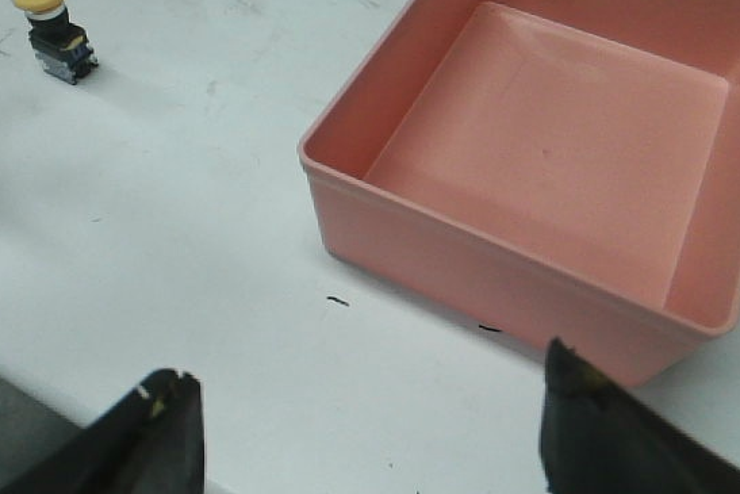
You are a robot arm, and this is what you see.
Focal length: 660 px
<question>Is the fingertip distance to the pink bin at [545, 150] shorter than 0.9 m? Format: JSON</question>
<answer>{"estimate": true}</answer>
